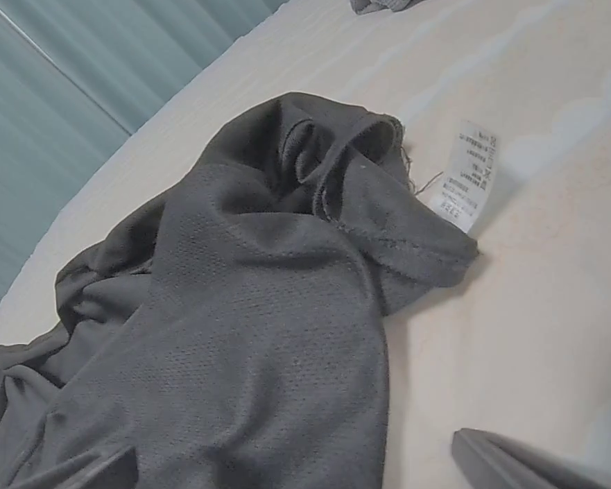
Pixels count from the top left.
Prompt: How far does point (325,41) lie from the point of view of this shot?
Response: Looks like 345 mm.

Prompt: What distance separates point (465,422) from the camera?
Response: 72 mm, roughly.

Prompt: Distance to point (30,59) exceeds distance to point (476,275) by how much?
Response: I'd say 1062 mm.

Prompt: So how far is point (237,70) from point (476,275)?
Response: 592 mm or so.

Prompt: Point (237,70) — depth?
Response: I'd estimate 576 mm.

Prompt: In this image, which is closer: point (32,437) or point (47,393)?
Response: Point (32,437) is closest.

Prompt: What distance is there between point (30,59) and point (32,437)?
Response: Around 1643 mm, point to point.

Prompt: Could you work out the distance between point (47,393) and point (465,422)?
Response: Looks like 269 mm.

